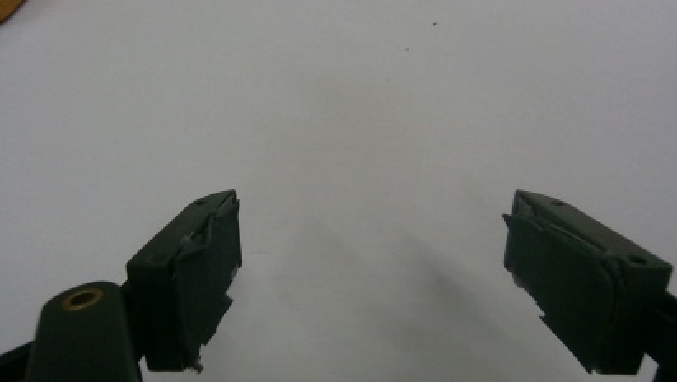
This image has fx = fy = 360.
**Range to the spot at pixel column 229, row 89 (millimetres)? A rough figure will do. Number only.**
155

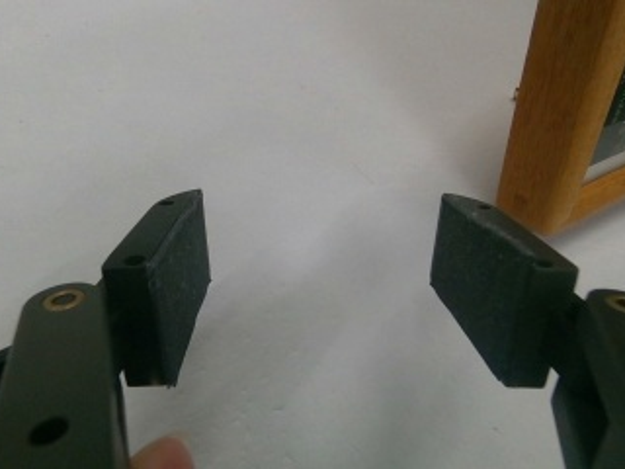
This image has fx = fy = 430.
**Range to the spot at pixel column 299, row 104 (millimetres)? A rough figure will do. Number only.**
167

